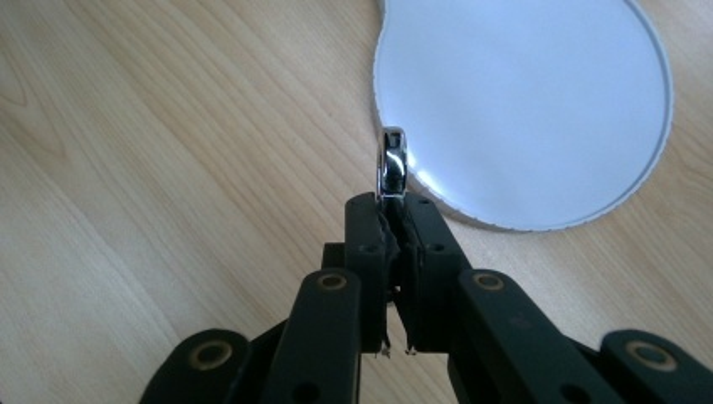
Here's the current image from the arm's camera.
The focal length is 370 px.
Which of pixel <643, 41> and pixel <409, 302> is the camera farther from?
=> Pixel <643, 41>
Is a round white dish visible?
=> Yep
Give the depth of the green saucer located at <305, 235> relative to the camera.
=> Green saucer not visible
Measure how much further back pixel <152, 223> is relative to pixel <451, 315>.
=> Roughly 4.9 in
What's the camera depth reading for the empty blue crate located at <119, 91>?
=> Not in view
